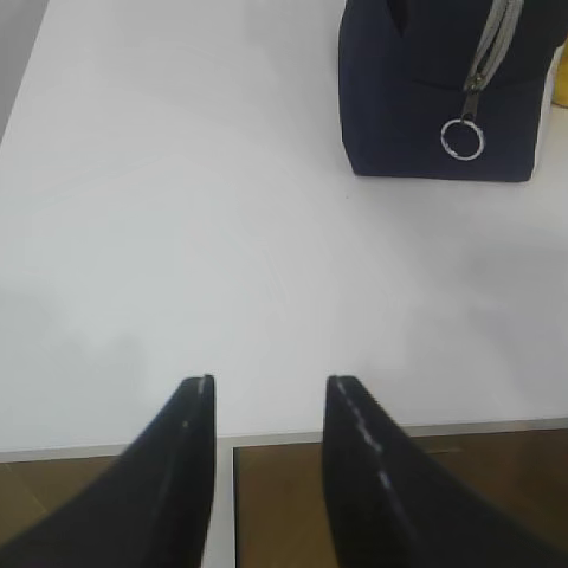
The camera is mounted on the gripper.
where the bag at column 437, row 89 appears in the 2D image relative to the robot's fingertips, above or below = above
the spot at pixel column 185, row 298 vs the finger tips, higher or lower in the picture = higher
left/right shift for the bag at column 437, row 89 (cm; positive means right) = +10.9
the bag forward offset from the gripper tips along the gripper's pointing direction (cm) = 28.6
